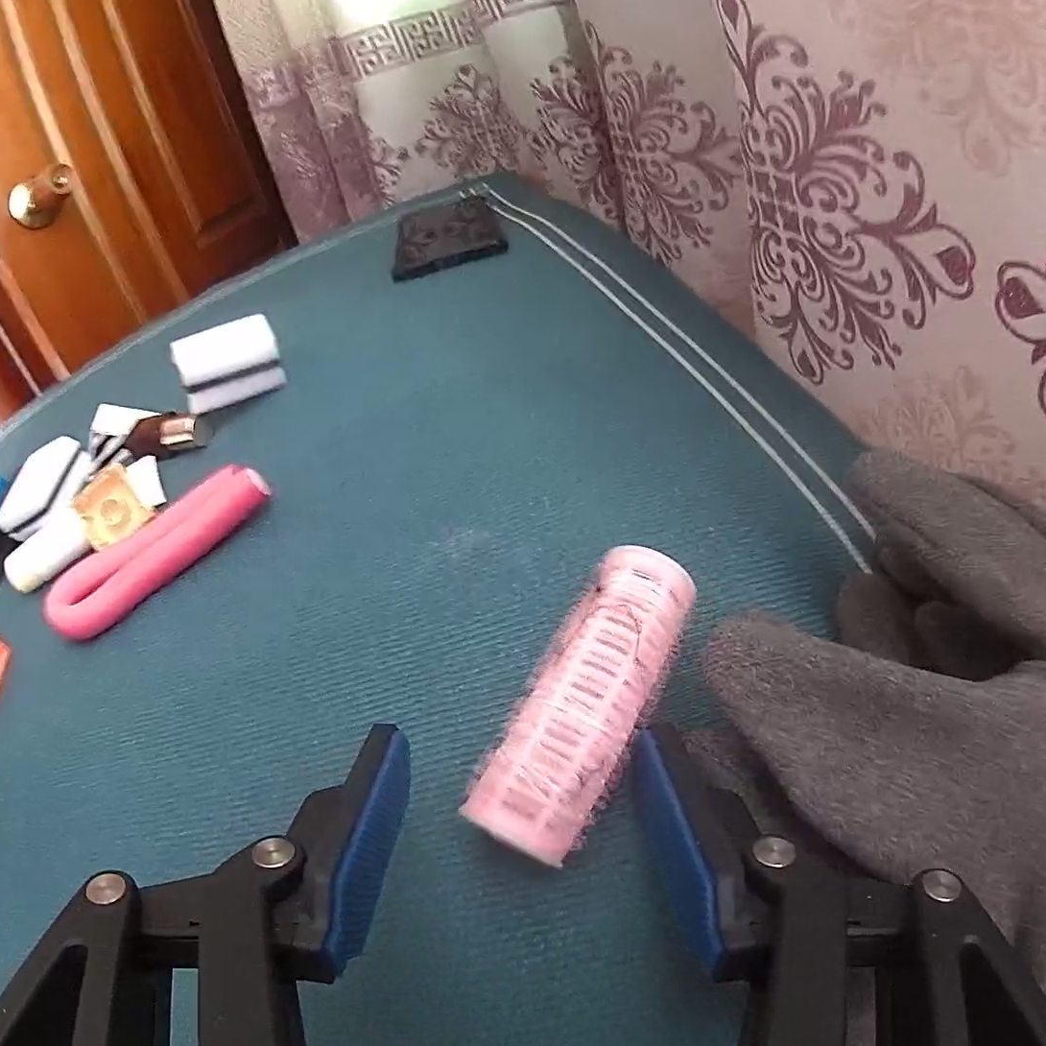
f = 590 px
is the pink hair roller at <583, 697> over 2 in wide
no
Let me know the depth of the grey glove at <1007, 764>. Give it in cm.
It's about 6.6 cm away.
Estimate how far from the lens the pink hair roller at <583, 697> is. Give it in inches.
I'd estimate 4.3 in.
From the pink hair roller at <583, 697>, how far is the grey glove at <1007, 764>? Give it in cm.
Straight line: 7.9 cm.
